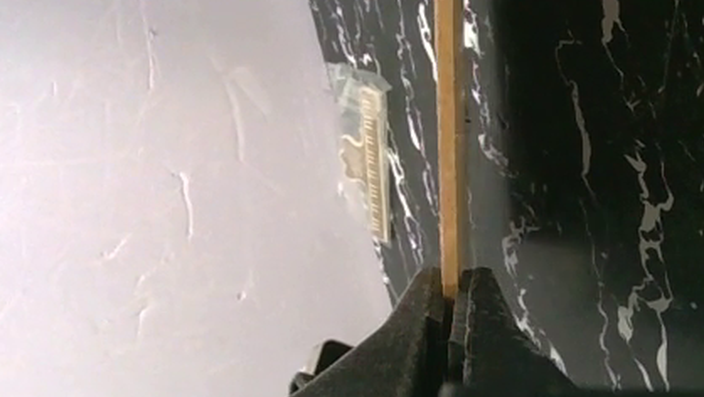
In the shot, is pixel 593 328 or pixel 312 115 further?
pixel 312 115

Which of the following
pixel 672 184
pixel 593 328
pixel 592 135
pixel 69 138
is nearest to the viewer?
pixel 672 184

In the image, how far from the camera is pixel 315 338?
0.717 metres

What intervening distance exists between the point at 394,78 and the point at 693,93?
0.928ft

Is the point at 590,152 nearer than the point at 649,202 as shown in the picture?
No

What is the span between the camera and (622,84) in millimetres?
310

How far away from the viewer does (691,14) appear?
26.1 centimetres

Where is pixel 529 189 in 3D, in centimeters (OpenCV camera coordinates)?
(10.2, -0.5, 41.0)

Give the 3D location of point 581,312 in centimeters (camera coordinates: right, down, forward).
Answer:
(13.0, 6.5, 40.0)

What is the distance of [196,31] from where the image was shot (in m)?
0.654

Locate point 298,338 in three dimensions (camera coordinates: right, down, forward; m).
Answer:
(-0.047, 0.133, 0.712)

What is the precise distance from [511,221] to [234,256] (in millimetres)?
313

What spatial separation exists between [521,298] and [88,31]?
0.406m

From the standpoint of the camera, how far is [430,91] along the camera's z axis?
0.489m

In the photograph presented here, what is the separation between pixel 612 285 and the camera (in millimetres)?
364

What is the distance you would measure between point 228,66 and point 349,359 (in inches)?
23.37

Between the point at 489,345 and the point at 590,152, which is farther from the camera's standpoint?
the point at 590,152

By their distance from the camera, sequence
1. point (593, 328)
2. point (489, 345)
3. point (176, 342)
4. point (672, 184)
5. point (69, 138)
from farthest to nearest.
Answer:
point (176, 342) > point (69, 138) > point (593, 328) > point (672, 184) > point (489, 345)

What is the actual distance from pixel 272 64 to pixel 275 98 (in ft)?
0.098

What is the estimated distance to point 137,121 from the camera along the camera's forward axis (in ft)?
2.120

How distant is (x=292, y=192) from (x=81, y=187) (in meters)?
0.171

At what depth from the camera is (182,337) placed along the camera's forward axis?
677 mm

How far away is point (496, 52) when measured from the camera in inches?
15.67
